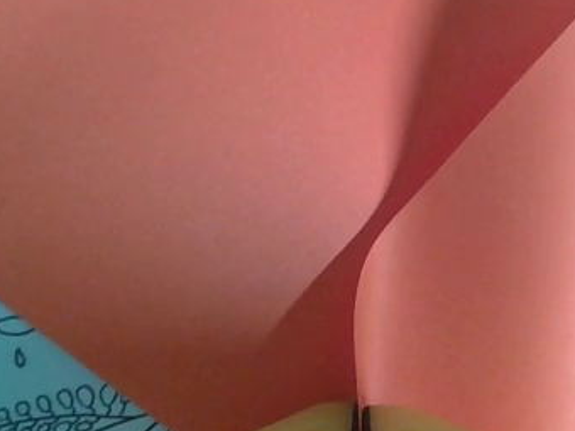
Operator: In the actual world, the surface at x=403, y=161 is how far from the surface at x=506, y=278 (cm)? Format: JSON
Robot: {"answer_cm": 2.5}
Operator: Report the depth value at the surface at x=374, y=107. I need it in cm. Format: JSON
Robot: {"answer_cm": 8.9}
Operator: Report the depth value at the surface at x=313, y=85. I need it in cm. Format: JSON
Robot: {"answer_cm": 8.6}
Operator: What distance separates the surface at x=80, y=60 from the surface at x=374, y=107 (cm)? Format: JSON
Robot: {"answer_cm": 3.8}
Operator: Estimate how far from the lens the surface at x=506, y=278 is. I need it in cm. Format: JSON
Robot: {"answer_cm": 9.7}
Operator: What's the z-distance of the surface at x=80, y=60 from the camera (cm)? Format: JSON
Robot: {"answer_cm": 7.7}
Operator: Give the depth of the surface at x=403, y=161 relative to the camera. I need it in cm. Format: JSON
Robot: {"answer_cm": 9.2}
